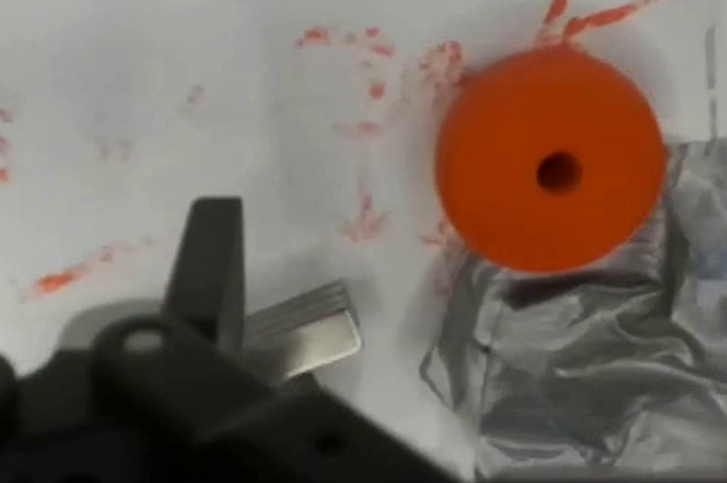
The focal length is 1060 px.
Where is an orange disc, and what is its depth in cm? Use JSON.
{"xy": [548, 143], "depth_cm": 17.1}
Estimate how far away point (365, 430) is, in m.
0.093
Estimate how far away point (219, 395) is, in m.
0.104
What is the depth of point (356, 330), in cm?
19.4
